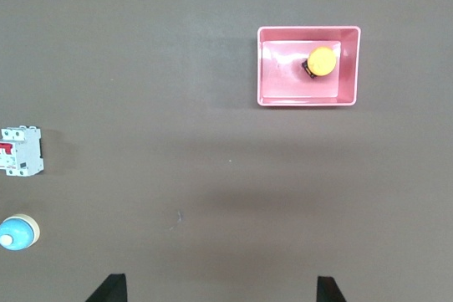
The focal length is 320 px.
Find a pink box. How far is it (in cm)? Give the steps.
Pixel: (283, 46)
Edge pixels: (258, 66), (357, 66)
Span in the image = 357 - 258 = 99 px
Real span ~ 15.4 cm
Distance from the camera = focal length * real span / span in the image = 320 * 15.4 / 99 = 49.8 cm
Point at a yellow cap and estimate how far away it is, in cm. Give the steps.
Pixel: (321, 61)
Edge pixels: (308, 68), (334, 54)
Span in the image = sqrt((334 - 308)**2 + (68 - 54)**2) = 30 px
Real span ~ 3.9 cm
Distance from the camera = focal length * real span / span in the image = 320 * 3.9 / 30 = 41.6 cm
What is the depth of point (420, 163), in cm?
56.4
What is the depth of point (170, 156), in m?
0.566
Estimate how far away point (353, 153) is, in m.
0.561
